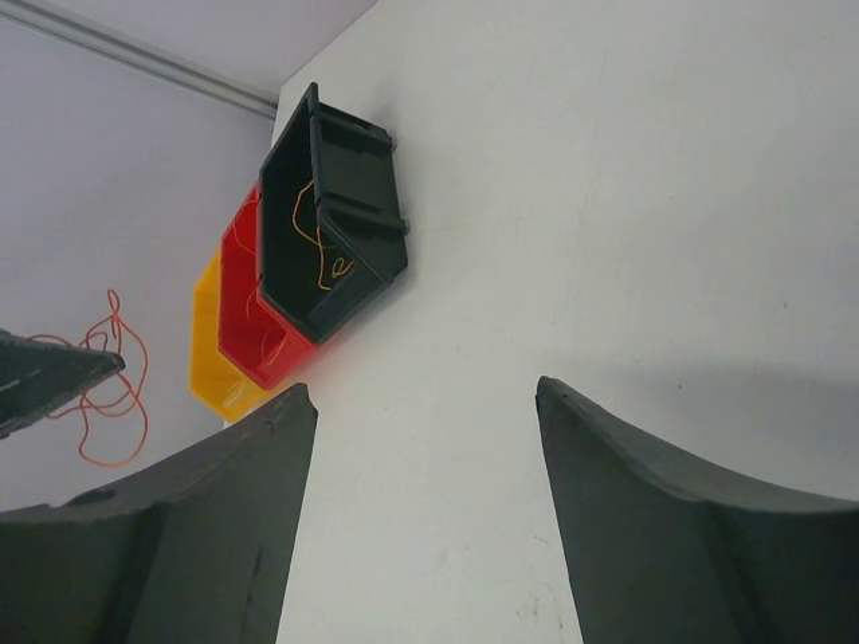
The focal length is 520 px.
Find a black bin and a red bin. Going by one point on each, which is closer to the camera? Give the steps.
Black bin: at (332, 227), depth ≈ 36.4 cm
Red bin: at (258, 341), depth ≈ 53.7 cm
Compare the depths: 36.4 < 53.7
Closer: black bin
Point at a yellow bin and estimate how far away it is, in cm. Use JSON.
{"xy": [216, 381], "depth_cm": 62.2}
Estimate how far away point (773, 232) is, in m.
0.201
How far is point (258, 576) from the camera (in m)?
0.099
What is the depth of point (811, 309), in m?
0.186
